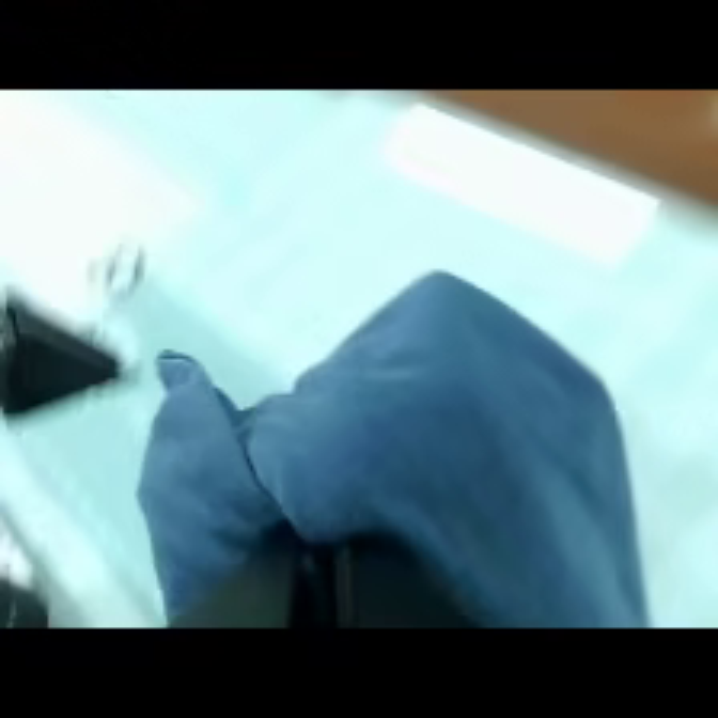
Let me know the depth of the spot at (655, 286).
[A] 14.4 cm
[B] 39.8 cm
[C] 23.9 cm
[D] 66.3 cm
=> D
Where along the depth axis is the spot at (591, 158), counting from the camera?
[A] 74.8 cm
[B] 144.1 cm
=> A
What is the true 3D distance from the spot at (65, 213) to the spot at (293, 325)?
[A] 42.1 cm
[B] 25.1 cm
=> A
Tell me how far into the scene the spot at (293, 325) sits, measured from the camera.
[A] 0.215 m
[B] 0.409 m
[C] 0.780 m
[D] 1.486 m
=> C
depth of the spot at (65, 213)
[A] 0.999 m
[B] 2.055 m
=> A
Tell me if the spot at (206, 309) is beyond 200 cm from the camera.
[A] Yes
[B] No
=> B
